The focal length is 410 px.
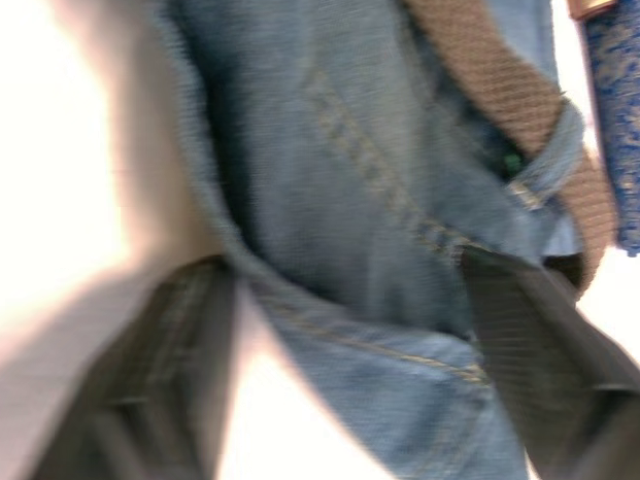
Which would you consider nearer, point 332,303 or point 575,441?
point 575,441

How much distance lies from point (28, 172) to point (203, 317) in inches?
1.65

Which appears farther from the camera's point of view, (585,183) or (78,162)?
(585,183)

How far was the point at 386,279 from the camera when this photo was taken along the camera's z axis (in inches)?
4.22

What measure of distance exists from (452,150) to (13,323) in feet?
0.422

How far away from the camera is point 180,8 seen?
0.237 feet

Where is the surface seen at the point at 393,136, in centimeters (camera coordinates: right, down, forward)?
(2.2, -3.1, 12.1)

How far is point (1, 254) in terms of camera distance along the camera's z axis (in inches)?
2.70

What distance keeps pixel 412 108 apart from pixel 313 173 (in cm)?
5.1

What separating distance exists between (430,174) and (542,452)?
0.274 feet

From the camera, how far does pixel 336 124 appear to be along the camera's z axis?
0.101m

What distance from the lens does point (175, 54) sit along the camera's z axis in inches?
2.85

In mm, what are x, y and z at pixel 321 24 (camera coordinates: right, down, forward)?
(0, -51, 93)

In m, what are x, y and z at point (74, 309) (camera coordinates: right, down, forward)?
(-0.046, 0.013, 0.074)

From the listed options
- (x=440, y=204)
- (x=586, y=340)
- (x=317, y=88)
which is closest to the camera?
(x=586, y=340)

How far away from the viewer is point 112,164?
0.080 m

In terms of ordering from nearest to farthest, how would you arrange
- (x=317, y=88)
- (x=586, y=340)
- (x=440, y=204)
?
(x=586, y=340), (x=317, y=88), (x=440, y=204)

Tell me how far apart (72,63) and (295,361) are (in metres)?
0.078

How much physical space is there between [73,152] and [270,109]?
4.0 cm

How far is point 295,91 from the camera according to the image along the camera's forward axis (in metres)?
0.090

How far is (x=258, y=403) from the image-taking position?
0.101 metres

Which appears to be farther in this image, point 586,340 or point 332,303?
point 332,303

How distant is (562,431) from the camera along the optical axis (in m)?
0.065
